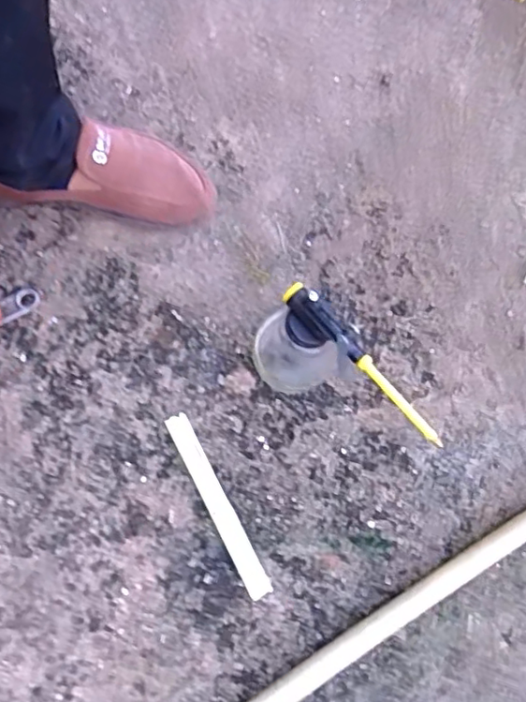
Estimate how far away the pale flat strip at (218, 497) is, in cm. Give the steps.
Edge pixels: (173, 416), (264, 597)
Actual span: about 18.7 cm
Span in pixels = sqrt((264 - 173)^2 + (597 - 416)^2) = 203 px
Focal length: about 600 px
Distance from the camera = focal length * actual span / span in pixels = 600 * 18.7 / 203 = 55.3 cm
